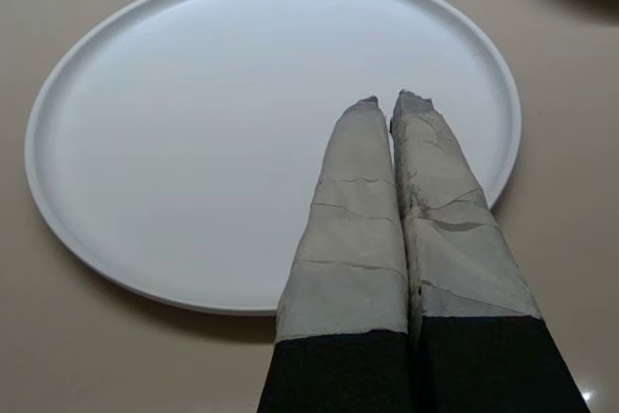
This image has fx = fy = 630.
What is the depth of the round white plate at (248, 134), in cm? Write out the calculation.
True size ≈ 24.2 cm
Edge pixels: (54, 231), (472, 24)
Size in pixels = √((472 − 54)² + (231 − 24)²) = 466 px
Depth = focal length × true size / size in pixels = 630 × 24.2 / 466 = 32.7 cm
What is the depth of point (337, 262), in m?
0.09
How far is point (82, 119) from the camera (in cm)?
32.4
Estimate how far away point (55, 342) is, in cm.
24.8
